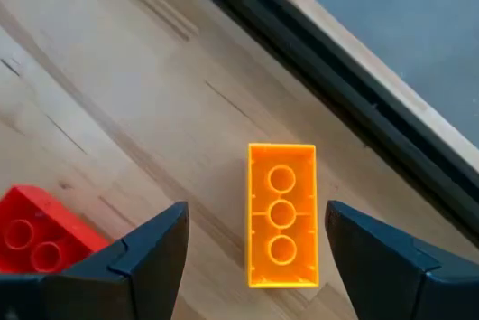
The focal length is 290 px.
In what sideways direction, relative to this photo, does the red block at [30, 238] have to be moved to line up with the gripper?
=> right
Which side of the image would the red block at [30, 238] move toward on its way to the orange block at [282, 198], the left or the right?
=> right
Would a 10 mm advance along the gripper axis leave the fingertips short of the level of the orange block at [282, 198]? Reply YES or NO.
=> YES
